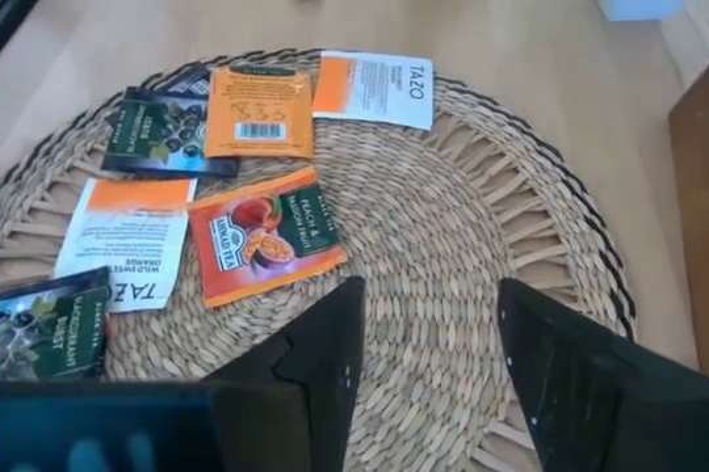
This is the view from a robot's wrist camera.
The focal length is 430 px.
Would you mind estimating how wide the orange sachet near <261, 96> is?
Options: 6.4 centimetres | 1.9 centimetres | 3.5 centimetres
6.4 centimetres
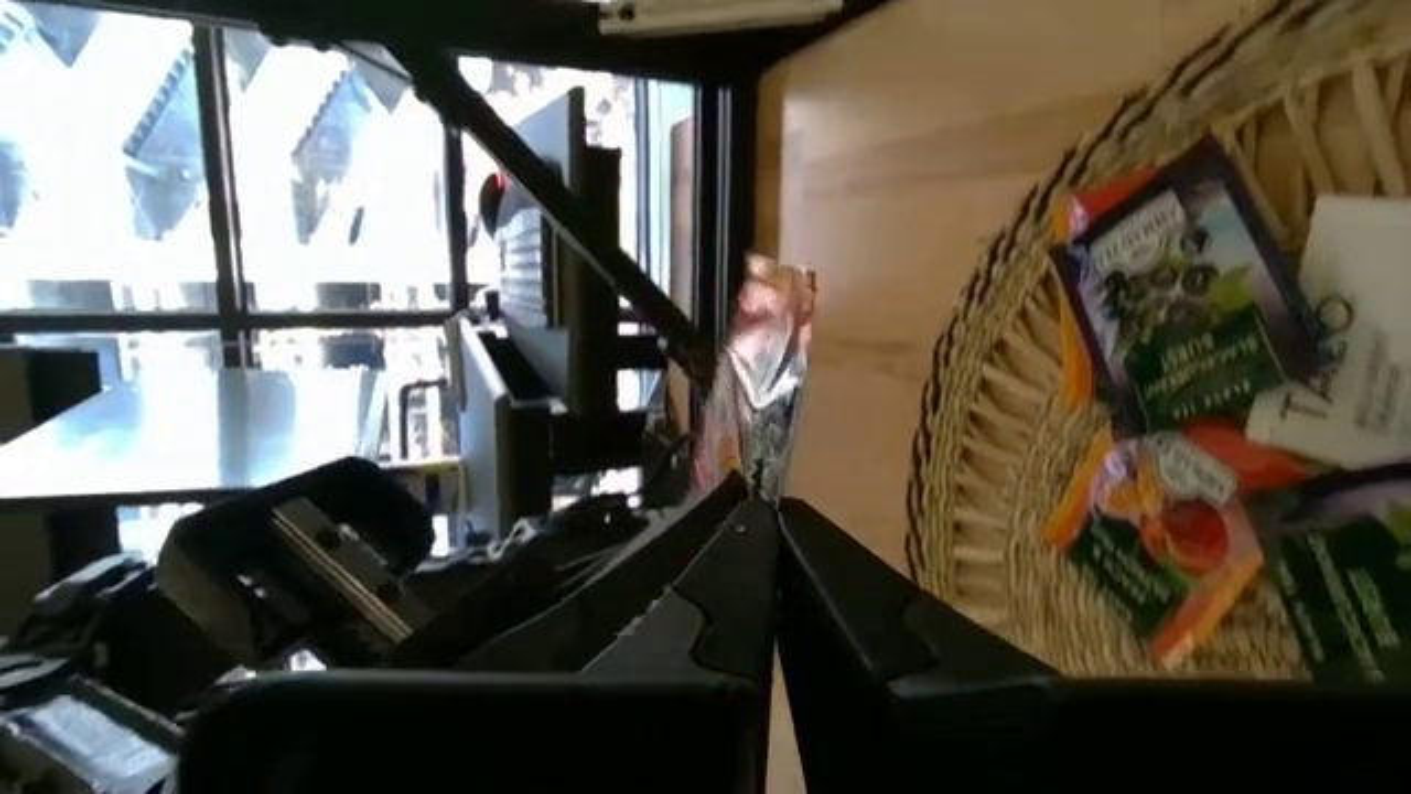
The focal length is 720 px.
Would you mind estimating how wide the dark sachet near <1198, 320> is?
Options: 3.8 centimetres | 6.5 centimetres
6.5 centimetres
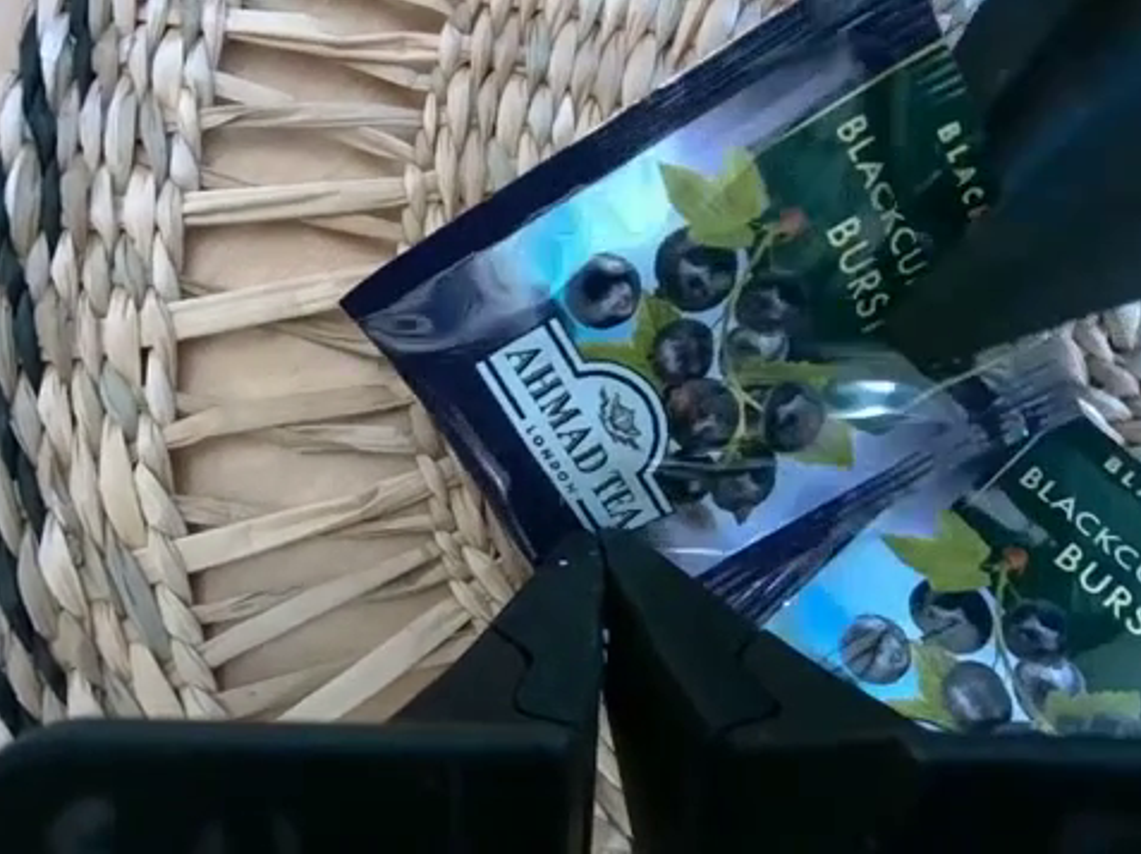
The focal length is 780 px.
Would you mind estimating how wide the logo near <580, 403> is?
1.7 centimetres
